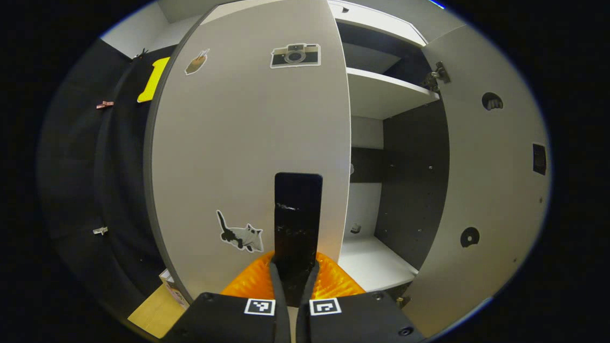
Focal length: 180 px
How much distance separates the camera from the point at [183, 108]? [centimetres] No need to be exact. around 13 cm
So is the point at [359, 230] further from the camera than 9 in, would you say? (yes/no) yes
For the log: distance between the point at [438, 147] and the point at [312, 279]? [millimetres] around 343 mm
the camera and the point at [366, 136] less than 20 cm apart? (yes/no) no
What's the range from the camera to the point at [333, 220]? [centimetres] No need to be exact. around 15 cm
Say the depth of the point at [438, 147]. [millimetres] around 265 mm
